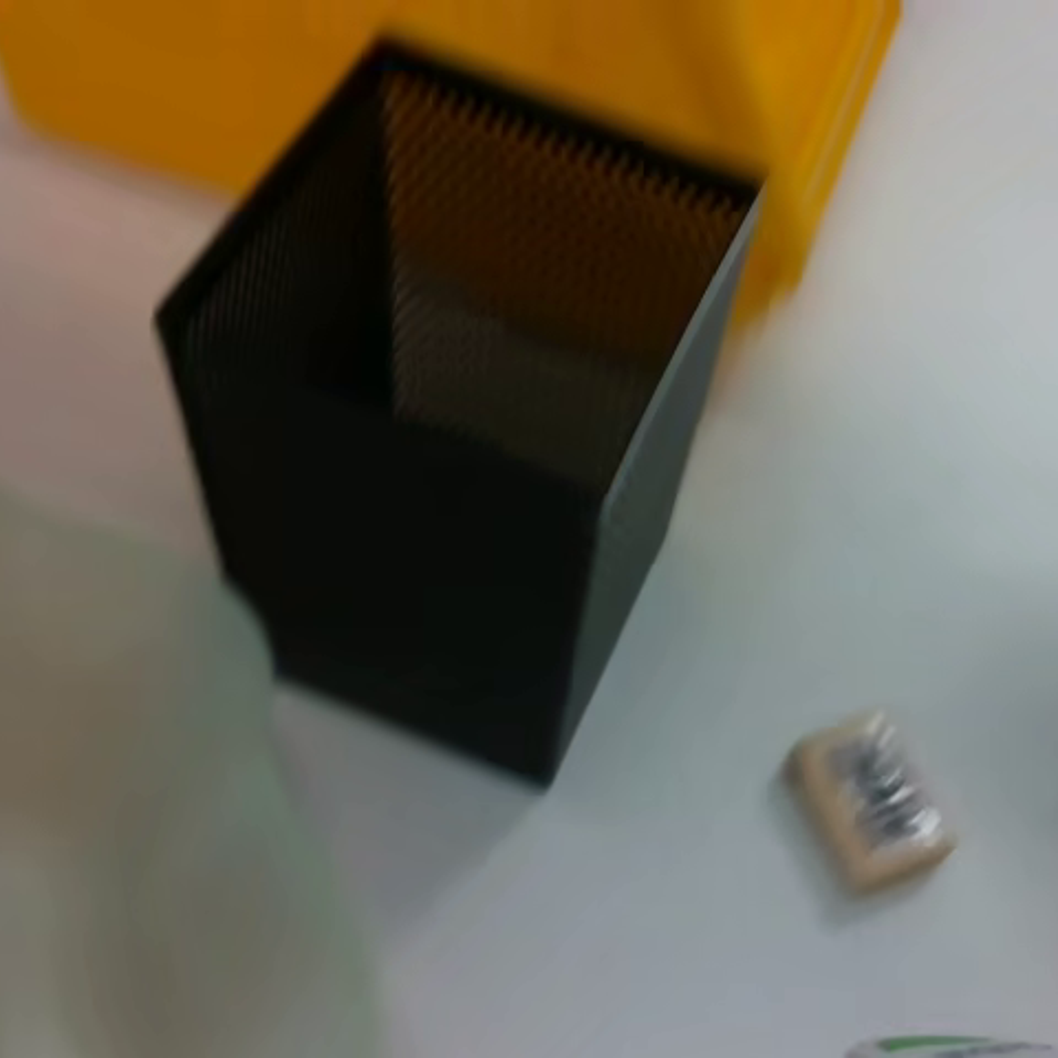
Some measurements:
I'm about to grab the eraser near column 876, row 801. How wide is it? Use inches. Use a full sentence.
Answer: A grasp on the eraser near column 876, row 801 requires a jaw opening of about 1.0 in.
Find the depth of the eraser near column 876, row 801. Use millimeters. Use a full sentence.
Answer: The eraser near column 876, row 801 has a depth from the camera of 275 mm.
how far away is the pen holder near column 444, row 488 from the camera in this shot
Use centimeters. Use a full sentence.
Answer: In camera coordinates, the pen holder near column 444, row 488 has a depth of 20.0 cm.
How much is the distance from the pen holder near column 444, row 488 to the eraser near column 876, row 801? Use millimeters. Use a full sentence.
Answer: Going straight from the pen holder near column 444, row 488 to the eraser near column 876, row 801 covers 125 mm.
